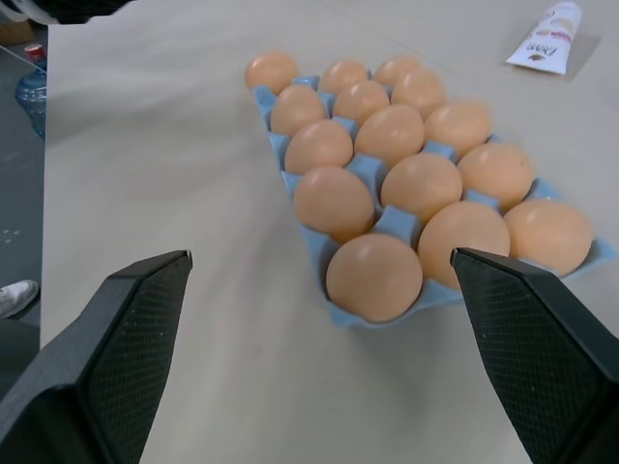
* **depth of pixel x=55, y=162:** 316 mm
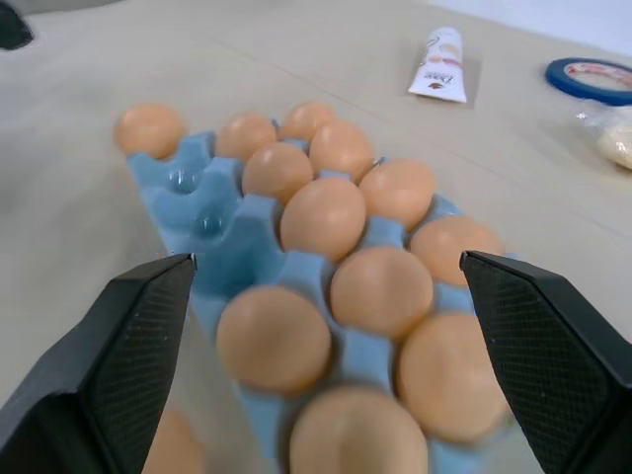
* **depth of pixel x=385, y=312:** 158 mm
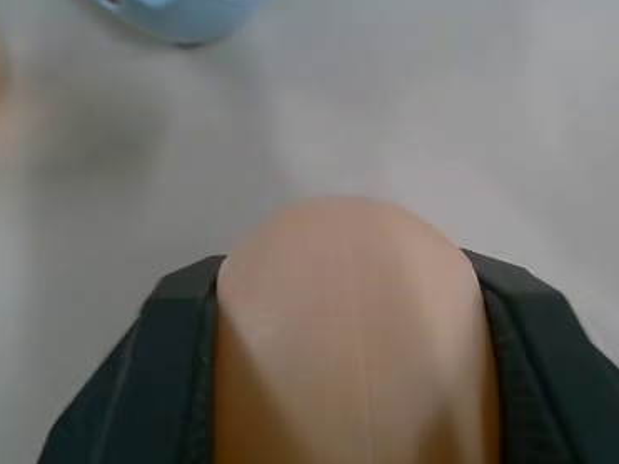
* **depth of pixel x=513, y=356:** 70 mm
